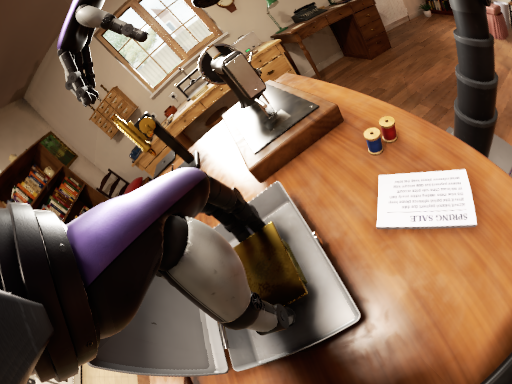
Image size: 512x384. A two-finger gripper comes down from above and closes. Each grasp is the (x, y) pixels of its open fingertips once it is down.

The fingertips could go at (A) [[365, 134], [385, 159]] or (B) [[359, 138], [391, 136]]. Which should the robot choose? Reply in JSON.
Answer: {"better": "A", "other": "slips"}

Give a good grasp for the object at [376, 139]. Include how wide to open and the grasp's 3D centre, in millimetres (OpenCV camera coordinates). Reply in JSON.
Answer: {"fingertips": [[363, 146], [387, 146]], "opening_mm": 46, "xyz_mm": [211, -81, 318]}

